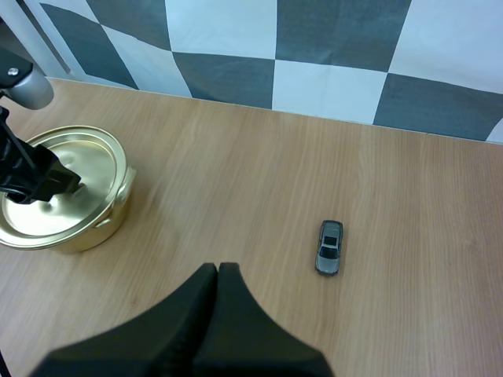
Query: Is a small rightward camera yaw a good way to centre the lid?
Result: no
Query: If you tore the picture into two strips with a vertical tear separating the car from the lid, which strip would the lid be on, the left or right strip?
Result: left
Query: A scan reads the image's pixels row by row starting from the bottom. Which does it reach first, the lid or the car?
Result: the car
